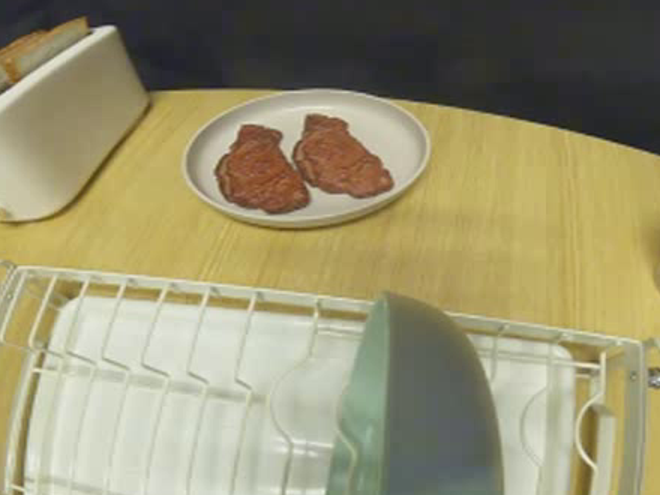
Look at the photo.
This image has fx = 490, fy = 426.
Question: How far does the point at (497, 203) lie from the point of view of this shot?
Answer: 374 millimeters

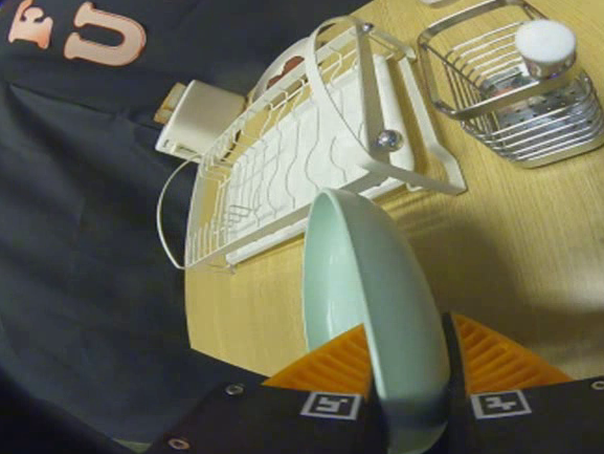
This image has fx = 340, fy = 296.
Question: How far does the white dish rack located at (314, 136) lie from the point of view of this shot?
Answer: 413 millimeters

